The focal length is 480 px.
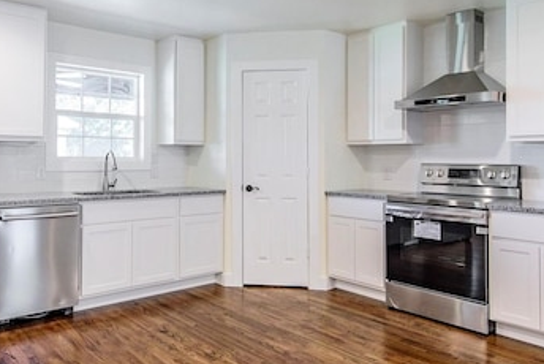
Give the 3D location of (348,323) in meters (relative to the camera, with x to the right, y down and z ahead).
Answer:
(0.55, 1.05, 3.80)

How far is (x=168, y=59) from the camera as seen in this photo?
4692mm

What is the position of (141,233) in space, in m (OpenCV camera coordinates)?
(-1.15, 0.45, 4.14)

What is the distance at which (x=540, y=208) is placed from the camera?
11.4 feet

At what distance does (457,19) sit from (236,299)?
3.02m

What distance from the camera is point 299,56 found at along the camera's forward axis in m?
4.62

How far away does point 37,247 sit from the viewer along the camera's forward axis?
3.46 meters

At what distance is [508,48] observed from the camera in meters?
3.79

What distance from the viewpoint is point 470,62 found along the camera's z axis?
4155 mm

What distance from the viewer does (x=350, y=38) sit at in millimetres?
4855

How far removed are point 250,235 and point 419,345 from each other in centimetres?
184

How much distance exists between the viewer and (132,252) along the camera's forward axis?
4080mm

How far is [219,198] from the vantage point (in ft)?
15.3

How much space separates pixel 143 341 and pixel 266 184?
6.45 feet

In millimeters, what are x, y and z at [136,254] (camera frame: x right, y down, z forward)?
(-1183, 620, 4113)

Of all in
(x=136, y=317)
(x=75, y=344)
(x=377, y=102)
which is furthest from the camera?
(x=377, y=102)

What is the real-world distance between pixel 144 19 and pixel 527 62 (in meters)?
3.00

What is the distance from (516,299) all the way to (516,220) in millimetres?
533

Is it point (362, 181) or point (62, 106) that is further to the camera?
point (362, 181)

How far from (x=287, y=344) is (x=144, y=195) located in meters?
1.73

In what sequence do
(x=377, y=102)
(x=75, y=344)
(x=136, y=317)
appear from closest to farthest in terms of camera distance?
(x=75, y=344) → (x=136, y=317) → (x=377, y=102)

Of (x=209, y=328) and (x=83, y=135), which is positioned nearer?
(x=209, y=328)

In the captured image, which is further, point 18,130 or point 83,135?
point 83,135
